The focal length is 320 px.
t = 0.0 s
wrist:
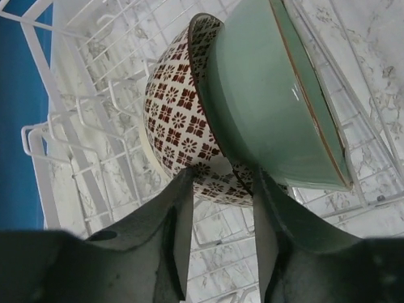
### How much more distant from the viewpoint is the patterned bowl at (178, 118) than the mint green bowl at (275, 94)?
21 mm

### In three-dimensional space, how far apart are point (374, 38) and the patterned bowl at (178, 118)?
246 mm

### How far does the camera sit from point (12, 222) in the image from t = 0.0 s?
563 mm

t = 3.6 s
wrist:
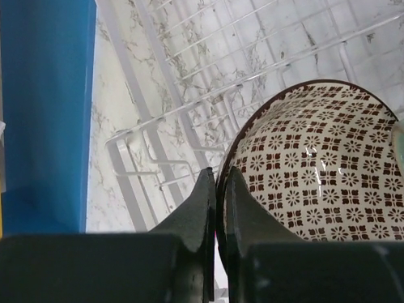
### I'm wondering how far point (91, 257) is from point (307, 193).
174 mm

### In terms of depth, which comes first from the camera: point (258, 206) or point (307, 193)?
point (258, 206)

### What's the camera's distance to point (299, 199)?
189 mm

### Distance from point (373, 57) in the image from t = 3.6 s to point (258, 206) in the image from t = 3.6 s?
252 mm

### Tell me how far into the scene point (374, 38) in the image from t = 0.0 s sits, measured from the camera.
290 mm

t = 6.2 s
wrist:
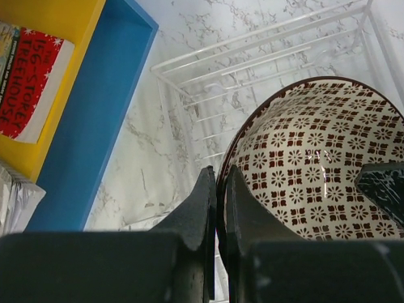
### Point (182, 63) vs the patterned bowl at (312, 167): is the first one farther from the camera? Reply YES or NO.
YES

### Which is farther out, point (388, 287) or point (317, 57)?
point (317, 57)

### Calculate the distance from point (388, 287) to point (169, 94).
498 mm

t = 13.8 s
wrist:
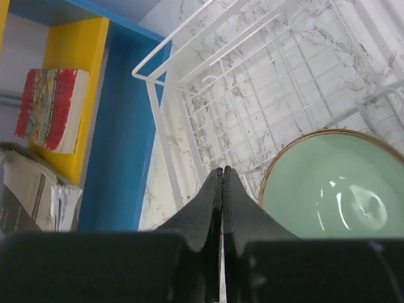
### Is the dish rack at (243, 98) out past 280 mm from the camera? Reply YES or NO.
YES

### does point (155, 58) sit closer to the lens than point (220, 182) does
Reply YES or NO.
NO

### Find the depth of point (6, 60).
708 mm

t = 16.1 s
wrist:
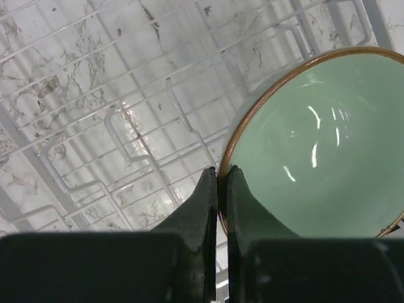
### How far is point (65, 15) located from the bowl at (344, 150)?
267 mm

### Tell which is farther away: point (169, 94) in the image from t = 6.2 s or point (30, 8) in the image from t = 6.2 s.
point (169, 94) in the image from t = 6.2 s

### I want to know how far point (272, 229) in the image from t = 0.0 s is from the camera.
80 mm

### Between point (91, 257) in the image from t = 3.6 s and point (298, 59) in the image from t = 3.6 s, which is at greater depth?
point (298, 59) in the image from t = 3.6 s

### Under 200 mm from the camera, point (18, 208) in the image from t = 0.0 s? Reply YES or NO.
NO

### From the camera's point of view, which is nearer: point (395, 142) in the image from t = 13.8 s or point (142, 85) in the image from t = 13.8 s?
point (395, 142) in the image from t = 13.8 s

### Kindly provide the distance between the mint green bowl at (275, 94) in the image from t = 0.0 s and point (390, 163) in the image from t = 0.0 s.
227 mm

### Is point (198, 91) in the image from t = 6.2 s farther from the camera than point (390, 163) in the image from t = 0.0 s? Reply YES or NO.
YES

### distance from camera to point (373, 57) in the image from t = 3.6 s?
277 mm

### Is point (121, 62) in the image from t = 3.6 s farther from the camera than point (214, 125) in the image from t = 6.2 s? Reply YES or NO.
NO

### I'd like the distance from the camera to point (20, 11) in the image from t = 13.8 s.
564 mm

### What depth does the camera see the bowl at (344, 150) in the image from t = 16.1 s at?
177 mm

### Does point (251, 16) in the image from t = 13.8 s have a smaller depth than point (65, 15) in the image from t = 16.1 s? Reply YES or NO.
NO

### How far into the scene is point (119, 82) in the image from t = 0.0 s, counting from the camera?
443 mm

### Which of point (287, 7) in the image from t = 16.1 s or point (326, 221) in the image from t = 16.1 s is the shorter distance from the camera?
point (326, 221) in the image from t = 16.1 s

